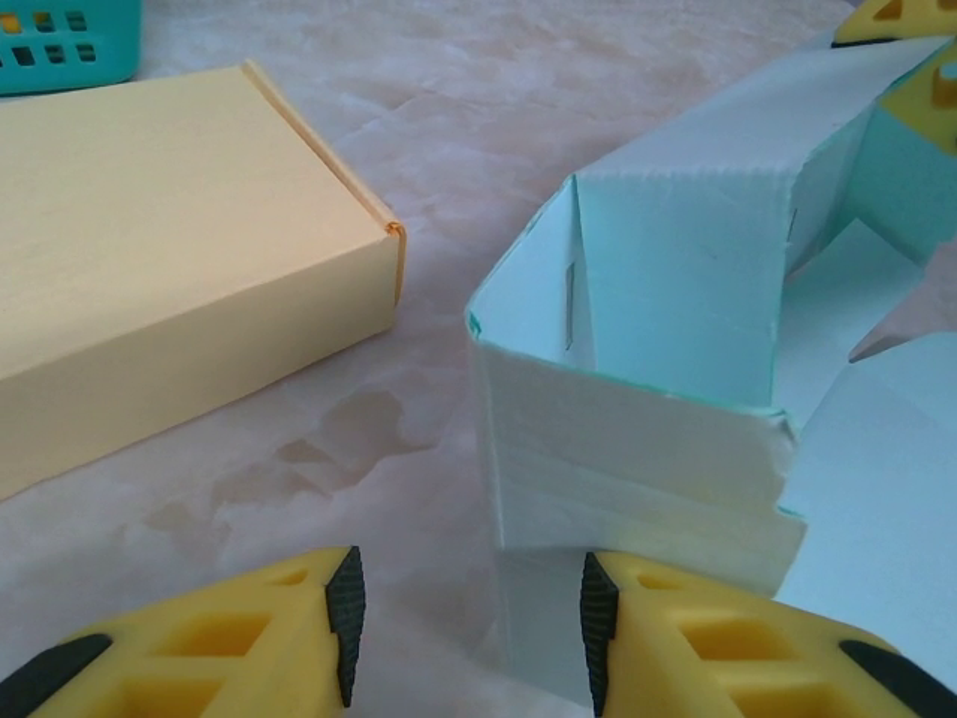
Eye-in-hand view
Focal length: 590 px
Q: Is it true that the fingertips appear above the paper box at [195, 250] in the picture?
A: No.
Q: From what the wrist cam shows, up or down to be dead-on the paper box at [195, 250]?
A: Go up.
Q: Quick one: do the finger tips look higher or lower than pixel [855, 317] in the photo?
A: The finger tips are lower in the photo.
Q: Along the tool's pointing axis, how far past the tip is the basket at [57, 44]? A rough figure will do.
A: 19 centimeters ahead.
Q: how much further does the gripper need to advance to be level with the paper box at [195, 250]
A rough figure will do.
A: Estimated 8 centimeters.
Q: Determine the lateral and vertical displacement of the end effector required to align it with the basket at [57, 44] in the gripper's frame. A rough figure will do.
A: It's 16 centimeters left and 8 centimeters up.
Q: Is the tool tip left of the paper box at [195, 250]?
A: No.
